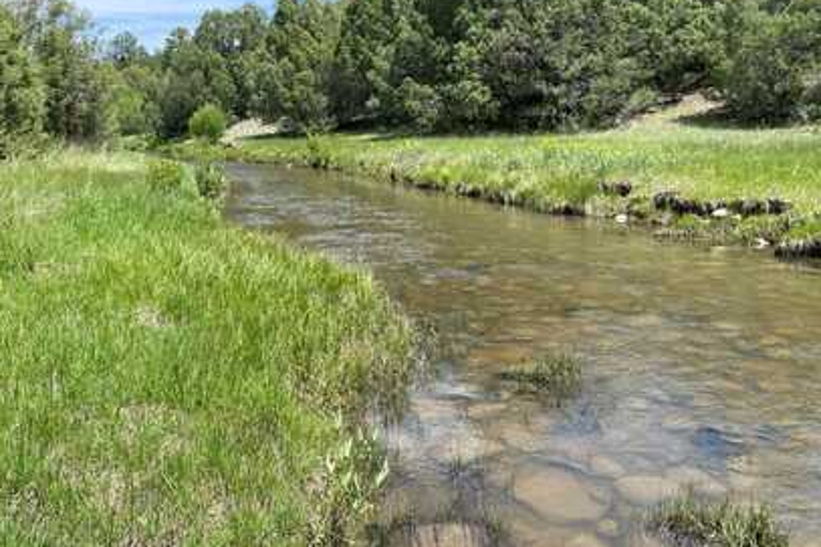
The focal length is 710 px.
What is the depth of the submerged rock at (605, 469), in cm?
503.9
